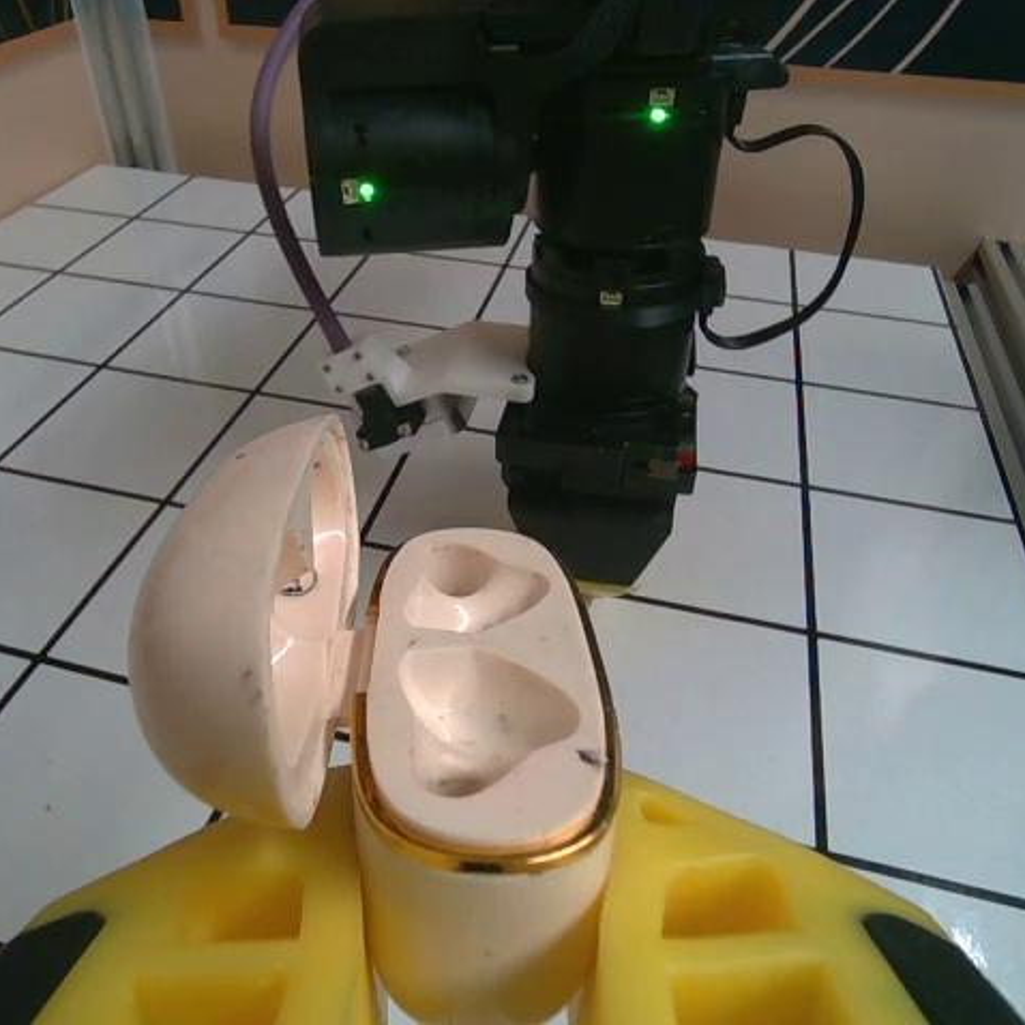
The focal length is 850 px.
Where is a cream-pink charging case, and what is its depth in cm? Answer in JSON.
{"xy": [470, 682], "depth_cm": 8.0}
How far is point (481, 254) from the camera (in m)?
0.625
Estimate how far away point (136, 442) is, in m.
0.447
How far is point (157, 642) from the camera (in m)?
0.062
